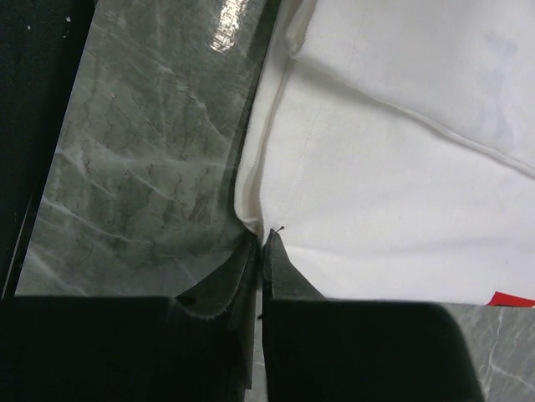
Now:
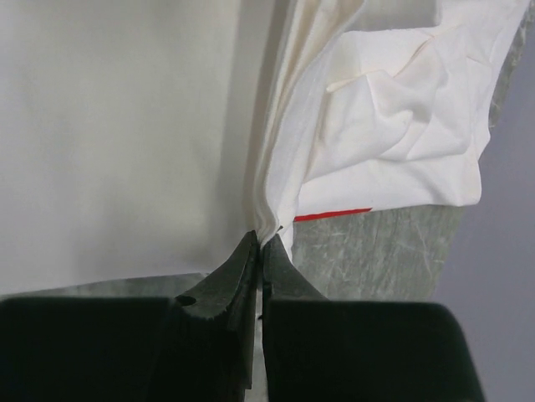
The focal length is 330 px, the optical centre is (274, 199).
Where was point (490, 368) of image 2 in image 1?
out of view
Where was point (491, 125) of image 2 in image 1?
out of view
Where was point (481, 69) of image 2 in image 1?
out of view
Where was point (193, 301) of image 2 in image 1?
on the gripper
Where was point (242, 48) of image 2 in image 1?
out of view
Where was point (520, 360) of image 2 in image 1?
out of view
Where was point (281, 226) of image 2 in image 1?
moved
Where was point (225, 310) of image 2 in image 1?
on the gripper
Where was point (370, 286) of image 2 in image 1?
out of view
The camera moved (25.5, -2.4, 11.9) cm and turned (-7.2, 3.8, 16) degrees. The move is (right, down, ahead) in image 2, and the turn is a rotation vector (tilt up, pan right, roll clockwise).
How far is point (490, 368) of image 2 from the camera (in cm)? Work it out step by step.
In image 1: out of view, so can't triangulate
Depth by eye ≈ 38.2 cm
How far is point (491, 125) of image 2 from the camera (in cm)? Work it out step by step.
In image 1: out of view, so can't triangulate
Depth by eye ≈ 36.0 cm
